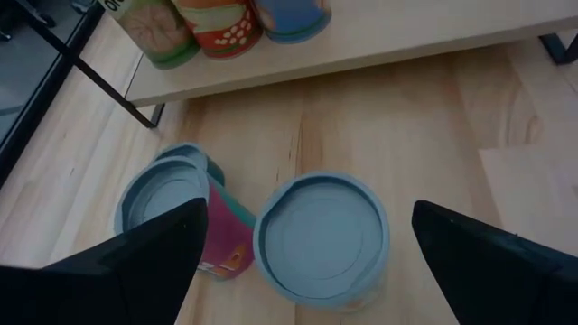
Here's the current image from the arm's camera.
In this image, the depth of the surface at 340,189 is roughly 150 mm.
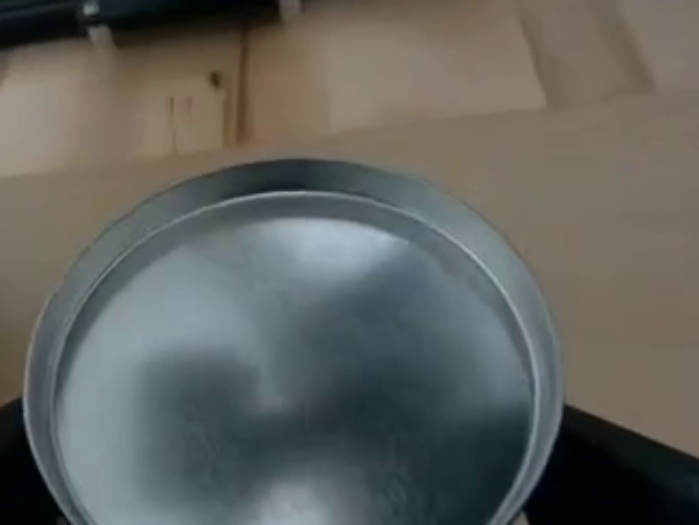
In this image, the depth of the surface at 334,229 is roughly 110 mm.
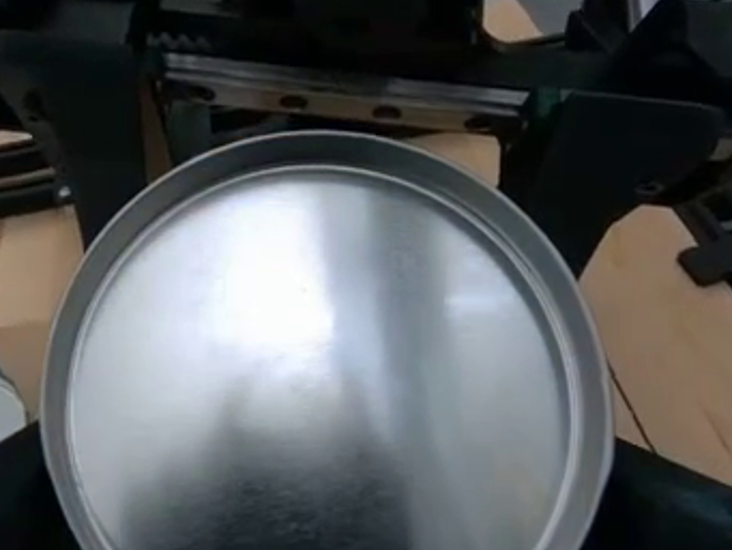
In this image, the depth of the surface at 220,312 is roughly 85 mm.
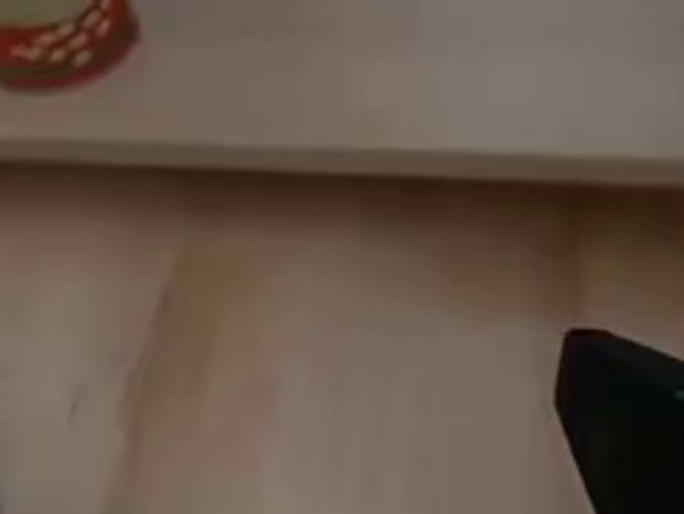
In this image, the depth of the surface at 251,398 is roughly 296 mm.
